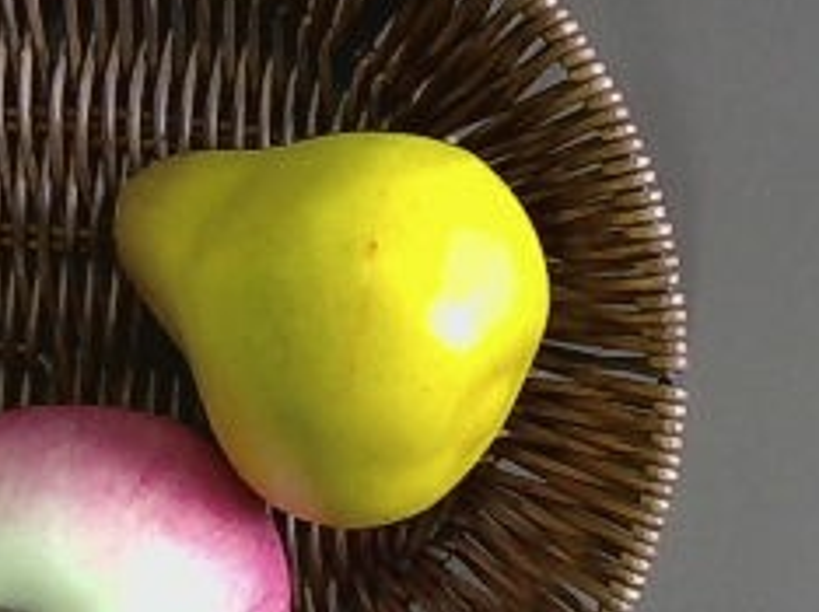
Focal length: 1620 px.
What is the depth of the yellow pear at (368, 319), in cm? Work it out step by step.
Actual size ≈ 7.0 cm
Endpoints: (275, 149), (457, 481)
Size in the image = sqrt((457 - 275)^2 + (481 - 149)^2) = 379 px
Distance from the camera = focal length * actual size / size in the image = 1620 * 7.0 / 379 = 29.9 cm
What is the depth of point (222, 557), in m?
0.307
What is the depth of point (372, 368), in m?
0.283
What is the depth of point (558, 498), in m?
0.340
